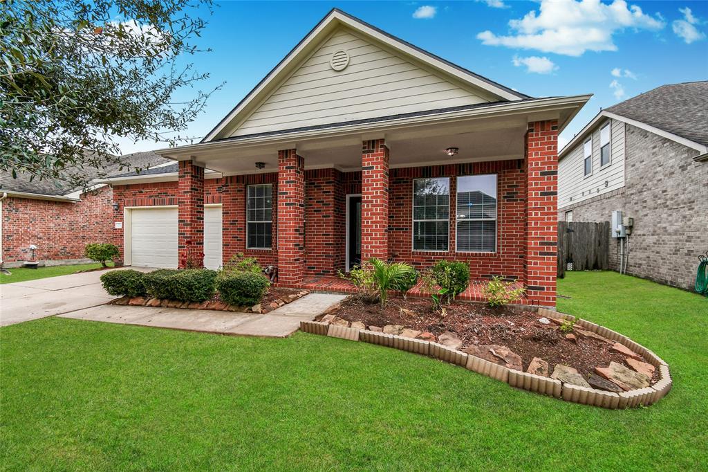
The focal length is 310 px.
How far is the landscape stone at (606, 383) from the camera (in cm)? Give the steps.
Opposite edges: (589, 376), (622, 391)
Physical size: about 34.0 cm
Size in pixels = sqrt((622 - 589)^2 + (391 - 376)^2) = 36 px
Distance from the camera = focal length * physical size / size in pixels = 310 * 34.0 / 36 = 292.8 cm
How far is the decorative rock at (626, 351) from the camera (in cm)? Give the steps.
Opposite edges: (612, 344), (640, 359)
Physical size: about 37.4 cm
Size in pixels = sqrt((640 - 612)^2 + (359 - 344)^2) = 32 px
Distance from the camera = focal length * physical size / size in pixels = 310 * 37.4 / 32 = 362.3 cm
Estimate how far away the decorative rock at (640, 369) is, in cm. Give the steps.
Opposite edges: (625, 359), (654, 372)
Physical size: about 32.9 cm
Size in pixels = sqrt((654 - 625)^2 + (372 - 359)^2) = 32 px
Distance from the camera = focal length * physical size / size in pixels = 310 * 32.9 / 32 = 318.7 cm
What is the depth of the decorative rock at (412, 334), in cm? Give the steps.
Opposite edges: (402, 330), (420, 334)
Physical size: about 24.1 cm
Size in pixels = sqrt((420 - 402)^2 + (334 - 330)^2) = 18 px
Distance from the camera = focal length * physical size / size in pixels = 310 * 24.1 / 18 = 415.1 cm
